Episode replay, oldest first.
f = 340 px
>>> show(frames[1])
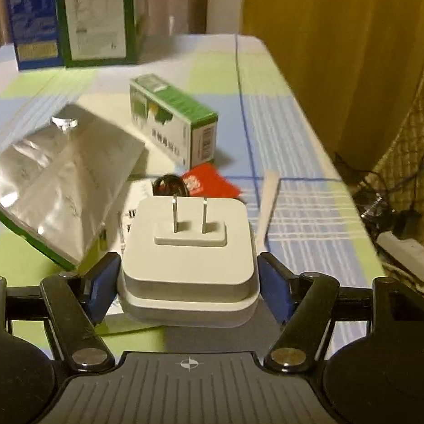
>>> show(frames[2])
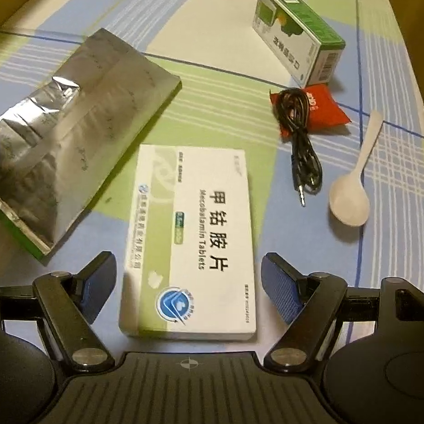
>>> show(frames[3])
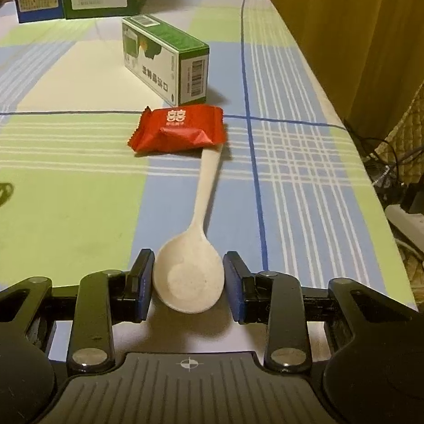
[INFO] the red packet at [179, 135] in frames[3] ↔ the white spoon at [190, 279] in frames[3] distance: 4.9 inches
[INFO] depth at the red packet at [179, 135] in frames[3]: 9.7 inches
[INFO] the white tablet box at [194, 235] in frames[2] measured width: 2.8 inches
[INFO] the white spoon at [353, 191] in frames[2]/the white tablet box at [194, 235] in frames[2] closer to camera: The white tablet box
